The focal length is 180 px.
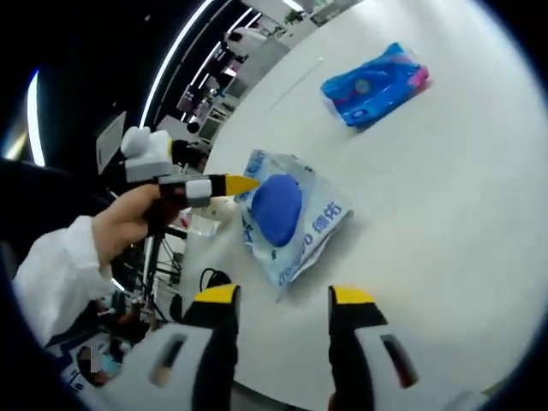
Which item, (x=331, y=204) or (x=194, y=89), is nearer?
(x=331, y=204)

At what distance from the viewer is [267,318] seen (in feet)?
0.567

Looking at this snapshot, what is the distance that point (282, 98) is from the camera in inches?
15.96

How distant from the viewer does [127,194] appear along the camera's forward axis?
156 millimetres

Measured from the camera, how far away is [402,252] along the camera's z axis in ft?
0.331

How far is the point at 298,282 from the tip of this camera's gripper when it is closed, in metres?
0.038

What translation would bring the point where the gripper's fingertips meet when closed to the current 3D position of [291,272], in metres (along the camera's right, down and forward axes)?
(-0.003, 0.001, 0.022)

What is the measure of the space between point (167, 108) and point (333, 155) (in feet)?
18.765

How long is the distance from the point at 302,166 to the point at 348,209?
0.092 meters

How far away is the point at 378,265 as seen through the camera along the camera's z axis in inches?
4.42

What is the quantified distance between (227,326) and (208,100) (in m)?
3.853

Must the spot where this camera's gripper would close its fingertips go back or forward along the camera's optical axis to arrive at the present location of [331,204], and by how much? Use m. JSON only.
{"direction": "forward", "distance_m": 0.019}

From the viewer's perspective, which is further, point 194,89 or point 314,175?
point 194,89

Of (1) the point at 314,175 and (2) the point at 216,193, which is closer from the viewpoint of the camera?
(1) the point at 314,175

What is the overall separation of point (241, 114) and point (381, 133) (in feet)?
2.508

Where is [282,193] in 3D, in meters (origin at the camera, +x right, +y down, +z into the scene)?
(0.001, -0.017, 0.219)

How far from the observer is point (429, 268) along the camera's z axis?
81mm

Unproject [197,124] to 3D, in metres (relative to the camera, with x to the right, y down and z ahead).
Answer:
(-1.376, -1.367, 2.483)

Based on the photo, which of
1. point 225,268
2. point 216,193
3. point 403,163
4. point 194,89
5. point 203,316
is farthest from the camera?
point 194,89

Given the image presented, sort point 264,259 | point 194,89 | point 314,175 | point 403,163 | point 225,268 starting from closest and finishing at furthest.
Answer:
point 403,163 < point 314,175 < point 264,259 < point 225,268 < point 194,89

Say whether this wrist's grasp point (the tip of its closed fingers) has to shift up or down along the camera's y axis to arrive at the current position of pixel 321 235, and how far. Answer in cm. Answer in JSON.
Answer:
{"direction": "up", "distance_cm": 3.4}

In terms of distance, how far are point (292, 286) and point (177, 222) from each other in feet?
0.969

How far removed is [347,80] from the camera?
0.161m

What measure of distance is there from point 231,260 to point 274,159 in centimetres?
17.6

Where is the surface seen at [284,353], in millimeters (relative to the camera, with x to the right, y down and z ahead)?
(3, 143, 135)

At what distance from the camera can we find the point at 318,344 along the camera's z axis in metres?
0.117

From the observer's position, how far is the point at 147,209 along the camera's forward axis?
0.586ft
